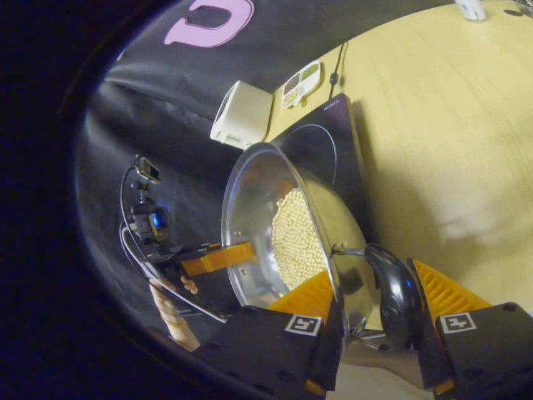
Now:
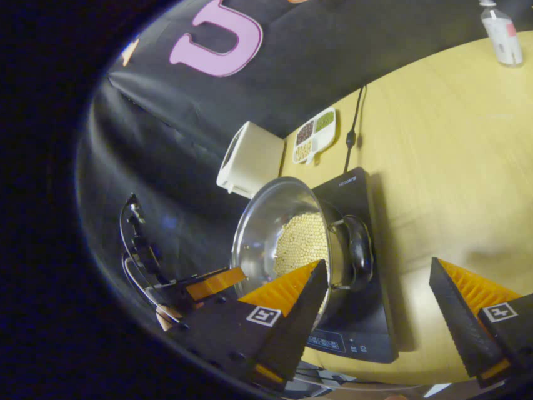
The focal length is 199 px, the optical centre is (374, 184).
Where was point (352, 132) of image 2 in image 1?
[335, 73]
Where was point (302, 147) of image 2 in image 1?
[290, 95]
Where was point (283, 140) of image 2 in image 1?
[272, 94]
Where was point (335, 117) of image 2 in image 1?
[320, 67]
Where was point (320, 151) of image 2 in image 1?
[306, 94]
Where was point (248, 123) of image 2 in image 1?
[238, 82]
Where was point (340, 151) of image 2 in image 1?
[325, 91]
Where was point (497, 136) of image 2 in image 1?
[458, 69]
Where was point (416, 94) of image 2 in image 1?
[391, 44]
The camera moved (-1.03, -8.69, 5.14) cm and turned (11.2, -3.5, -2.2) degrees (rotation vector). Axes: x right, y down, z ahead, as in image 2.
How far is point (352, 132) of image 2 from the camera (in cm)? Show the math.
Same point in image 1: (335, 73)
Lens distortion: too large to triangulate
Depth ≈ 40.4 cm
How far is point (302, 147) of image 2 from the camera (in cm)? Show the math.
Same point in image 1: (290, 95)
Lens distortion: too large to triangulate
Depth ≈ 51.5 cm
